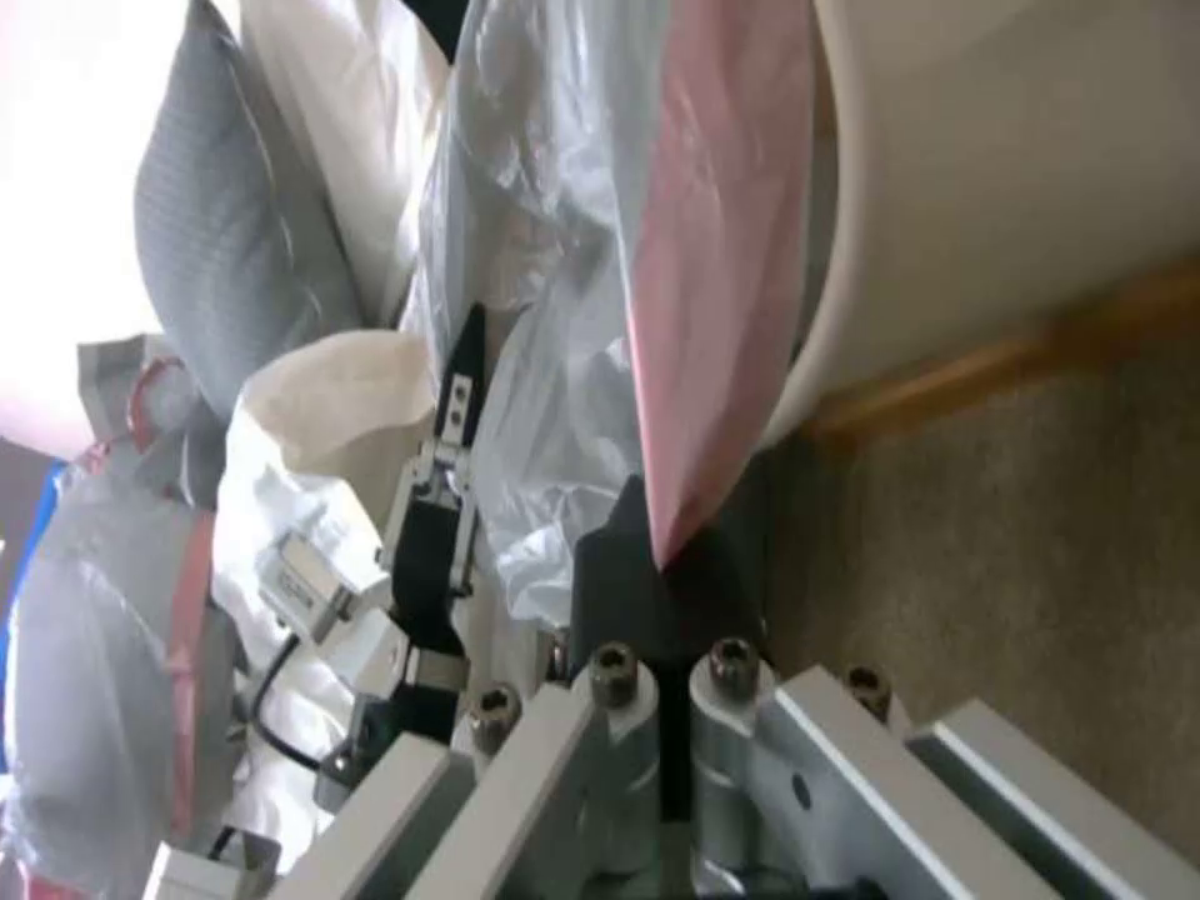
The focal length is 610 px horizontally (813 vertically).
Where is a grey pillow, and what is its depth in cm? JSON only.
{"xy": [239, 251], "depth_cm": 62.5}
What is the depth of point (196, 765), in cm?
51.5
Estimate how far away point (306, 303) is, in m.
0.636
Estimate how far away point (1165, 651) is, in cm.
45.1
